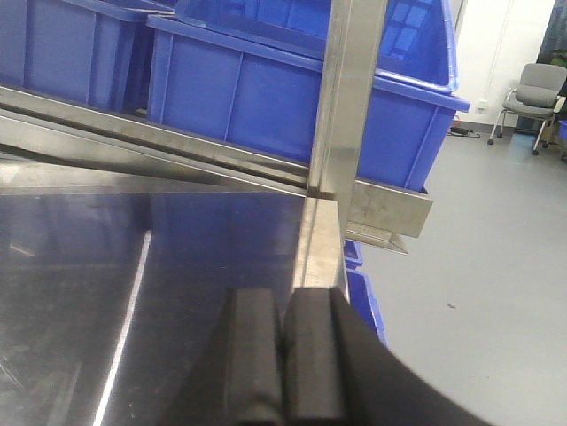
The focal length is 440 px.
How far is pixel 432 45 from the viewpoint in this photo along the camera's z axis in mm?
787

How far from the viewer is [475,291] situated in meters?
1.984

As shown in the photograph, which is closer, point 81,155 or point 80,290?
point 80,290

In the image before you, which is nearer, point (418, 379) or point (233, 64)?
point (418, 379)

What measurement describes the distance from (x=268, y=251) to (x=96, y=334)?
0.619 feet

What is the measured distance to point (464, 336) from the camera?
5.488 feet

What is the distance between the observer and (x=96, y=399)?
26.1 centimetres

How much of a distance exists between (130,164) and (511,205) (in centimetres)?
305.6

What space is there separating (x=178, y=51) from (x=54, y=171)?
0.779 feet

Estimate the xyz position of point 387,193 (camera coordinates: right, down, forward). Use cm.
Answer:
(15.7, -0.7, 65.9)

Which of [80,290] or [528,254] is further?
[528,254]

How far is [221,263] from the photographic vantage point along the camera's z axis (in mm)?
421

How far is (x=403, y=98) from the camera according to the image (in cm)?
63.3

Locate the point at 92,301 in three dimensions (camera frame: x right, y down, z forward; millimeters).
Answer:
(-149, 80, 346)

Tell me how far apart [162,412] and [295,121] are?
47.4cm

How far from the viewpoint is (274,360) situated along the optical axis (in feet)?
0.286

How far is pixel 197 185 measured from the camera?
603mm
